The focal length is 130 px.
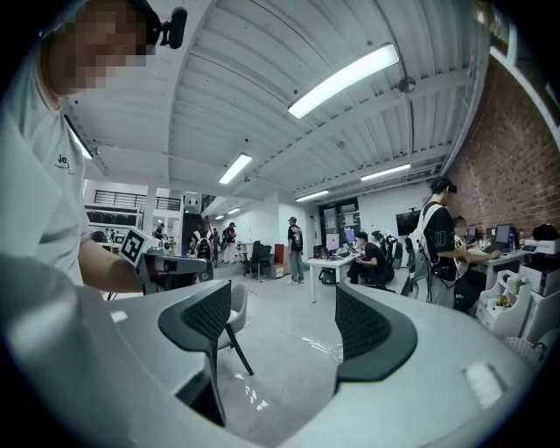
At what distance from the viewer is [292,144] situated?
7.503ft

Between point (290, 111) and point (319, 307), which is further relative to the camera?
point (319, 307)

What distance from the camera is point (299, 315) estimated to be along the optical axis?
174.4 cm

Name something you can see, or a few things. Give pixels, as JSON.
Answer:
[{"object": "ribbed white ceiling", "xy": [289, 80]}]

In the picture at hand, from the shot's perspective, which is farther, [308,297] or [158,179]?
[158,179]

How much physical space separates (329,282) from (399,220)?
10.125 ft

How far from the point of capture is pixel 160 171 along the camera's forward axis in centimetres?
270.8

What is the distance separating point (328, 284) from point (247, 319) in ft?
6.813

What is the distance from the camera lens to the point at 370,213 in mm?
4112

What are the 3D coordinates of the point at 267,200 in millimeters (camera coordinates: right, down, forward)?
(-456, -688, 4867)

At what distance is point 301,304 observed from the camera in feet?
6.769

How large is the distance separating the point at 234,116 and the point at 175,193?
8.694m

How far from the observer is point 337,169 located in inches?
128.28

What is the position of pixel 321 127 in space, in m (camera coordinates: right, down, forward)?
(0.670, -1.471, 1.822)

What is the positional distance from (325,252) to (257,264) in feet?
6.782

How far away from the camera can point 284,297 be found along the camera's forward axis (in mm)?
2439

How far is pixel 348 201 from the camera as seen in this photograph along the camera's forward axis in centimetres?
468.9

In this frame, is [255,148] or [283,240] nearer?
[255,148]
